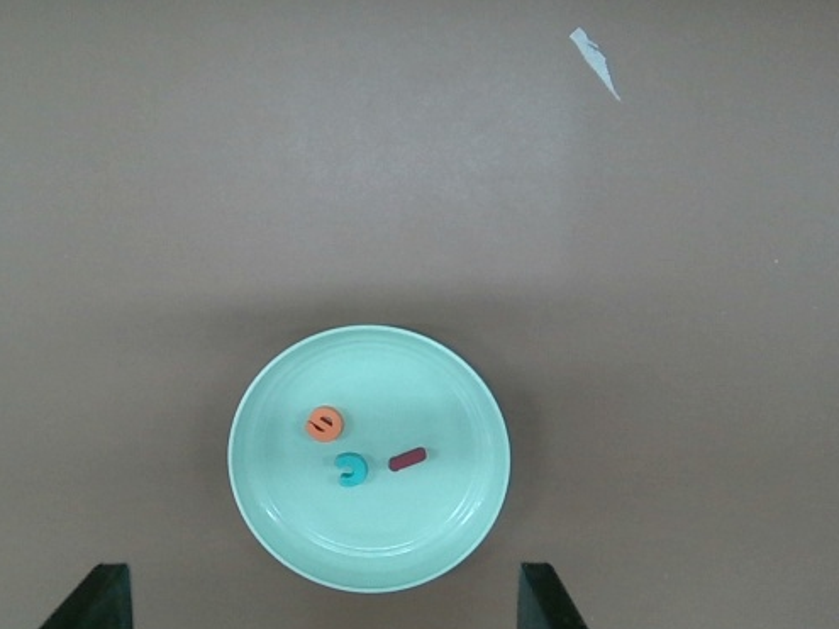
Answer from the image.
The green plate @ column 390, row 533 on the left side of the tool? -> Nope
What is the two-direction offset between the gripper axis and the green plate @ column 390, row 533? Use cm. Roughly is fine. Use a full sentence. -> The sideways and vertical offset from the gripper's axis to the green plate @ column 390, row 533 is 3 cm right and 12 cm down.
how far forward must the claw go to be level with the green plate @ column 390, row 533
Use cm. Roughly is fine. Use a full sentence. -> Along where the gripper points, the separation between its tips and the green plate @ column 390, row 533 is 31 cm.
